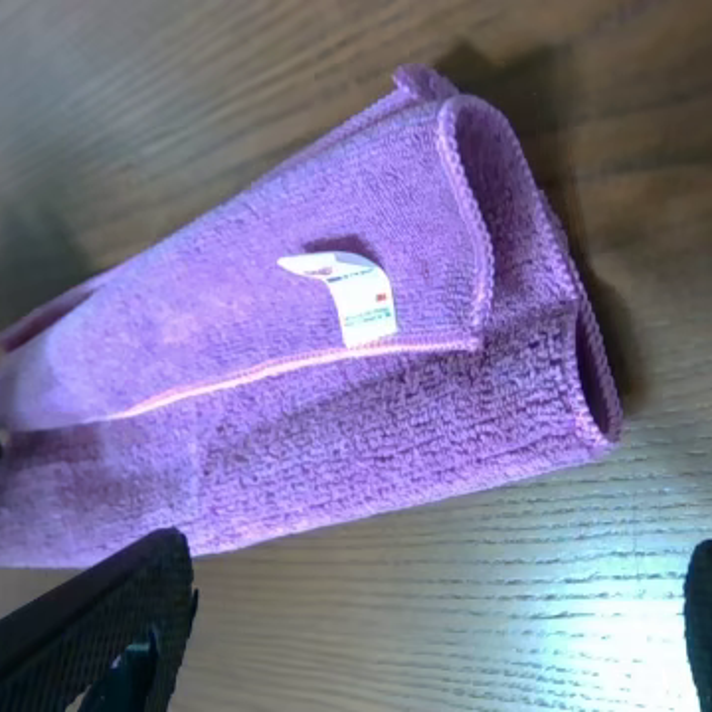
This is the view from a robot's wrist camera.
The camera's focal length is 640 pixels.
**Question:** how far ahead of the gripper tips is the purple cloth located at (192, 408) along its axis
(A) 3 inches (B) 5 inches (C) 2 inches
**Answer:** (B) 5 inches

**Question:** In this picture, the purple cloth is left of the gripper or right?
(A) right (B) left
**Answer:** (B) left

